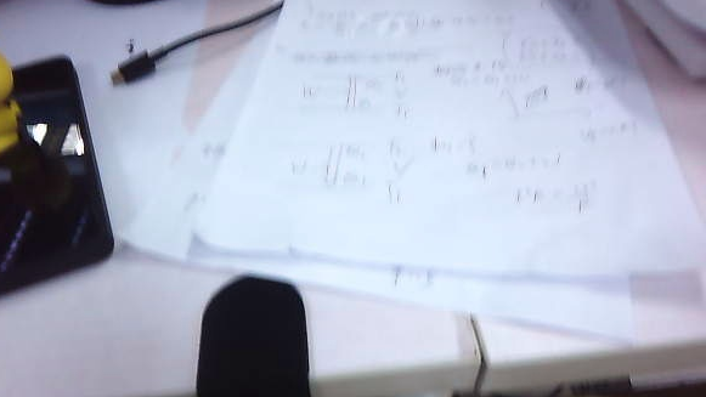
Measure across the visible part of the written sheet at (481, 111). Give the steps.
Actual span: about 21.1 cm
Edge pixels: (248, 101), (659, 119)
Span in the image = sqrt((659 - 248)^2 + (119 - 101)^2) = 411 px
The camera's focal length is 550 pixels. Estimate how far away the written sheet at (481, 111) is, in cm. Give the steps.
Depth = focal length * actual span / span in the image = 550 * 21.1 / 411 = 28.2 cm
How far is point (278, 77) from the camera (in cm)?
32.2
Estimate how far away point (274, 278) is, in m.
0.226
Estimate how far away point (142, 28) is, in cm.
37.2
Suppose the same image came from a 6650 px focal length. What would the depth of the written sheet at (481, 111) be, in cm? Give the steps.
Depth = focal length * actual span / span in the image = 6650 * 21.1 / 411 = 341.4 cm
